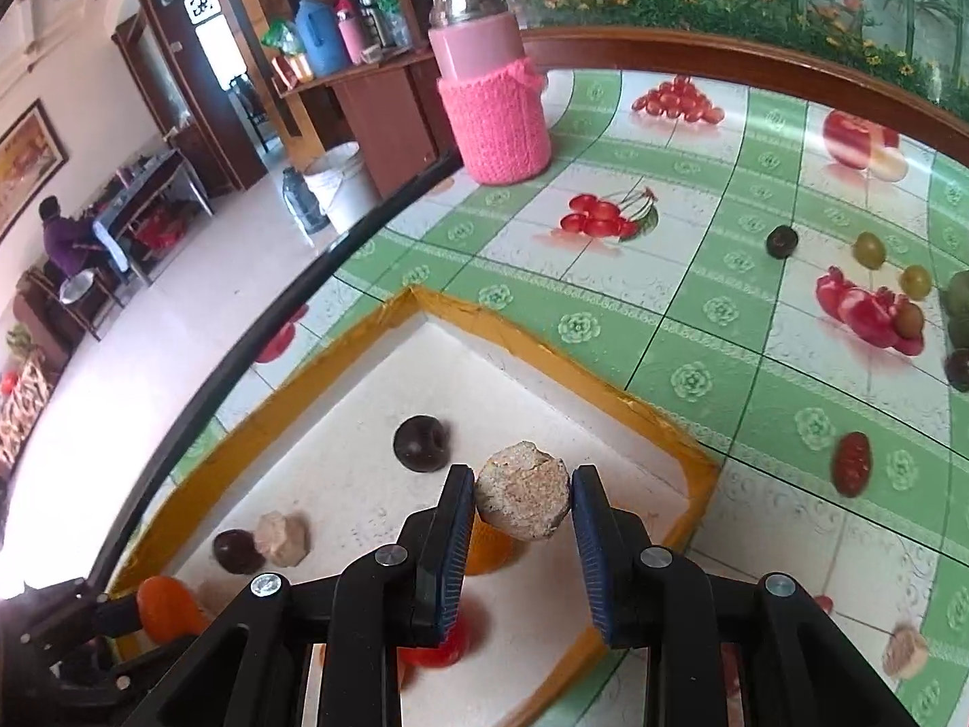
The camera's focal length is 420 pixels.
From where the camera stands, is the orange seen at (488, 549) or the pink knitted-sleeve jar closer?
orange
How far is the wrinkled black fruit seen at (420, 441) from me, looking through this camera? In centimetres, please. Leave out the unit.
18.1
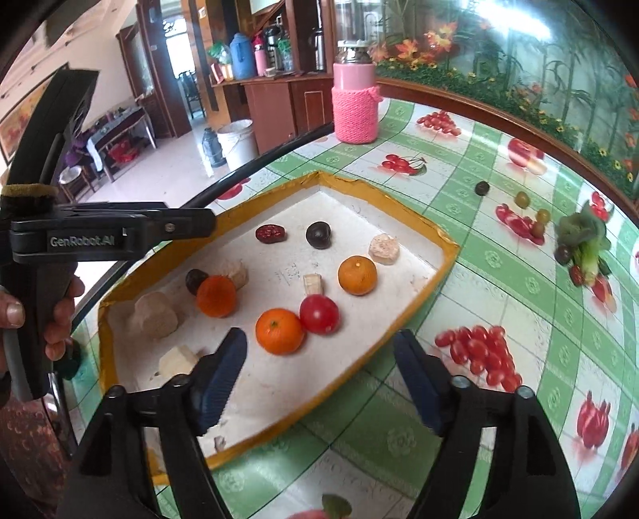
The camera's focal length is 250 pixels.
From where the camera stands, is the tray or the orange seen at (358, 272) closer?
tray
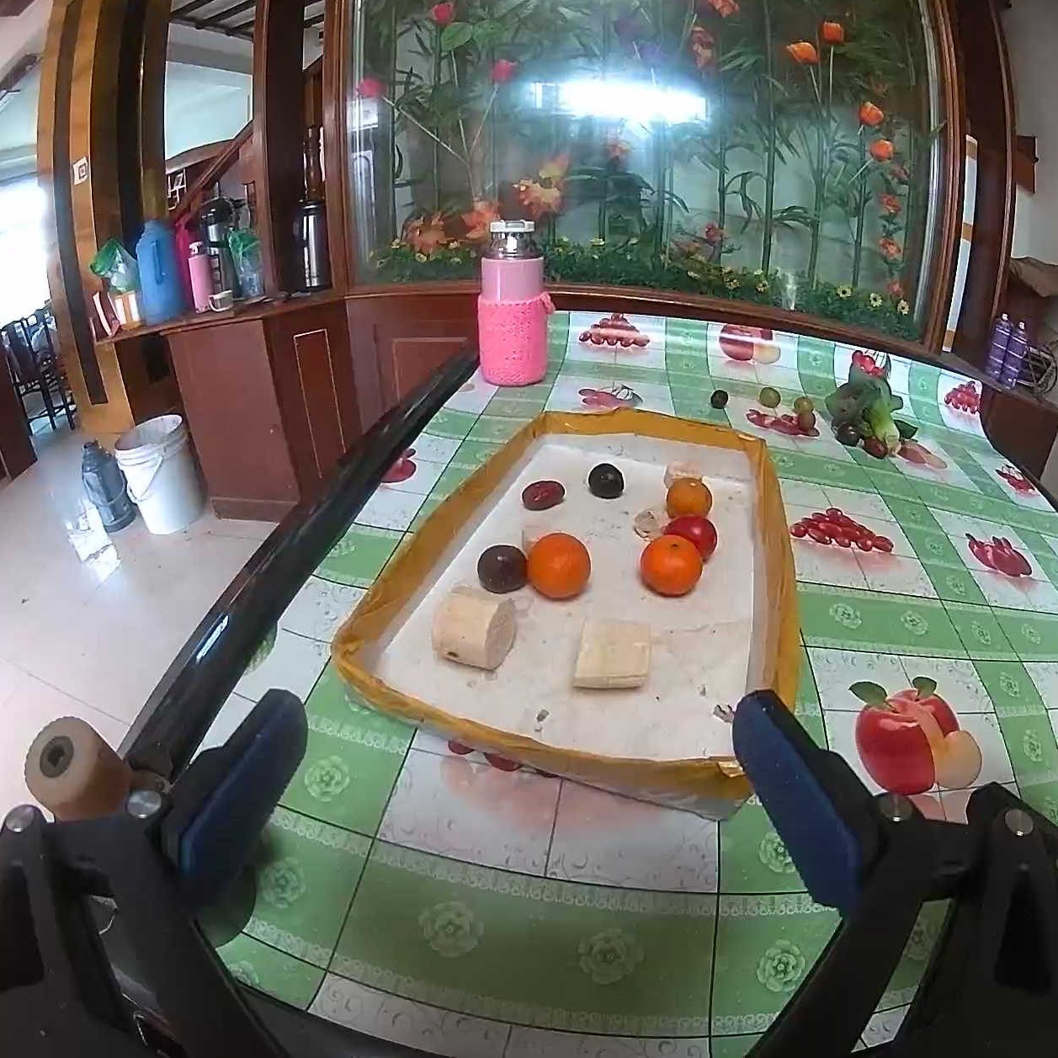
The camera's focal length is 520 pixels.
From where the camera stands, is the beige chunk seen at (476, 623) or the plastic bag seen at (116, 277) closer?
beige chunk
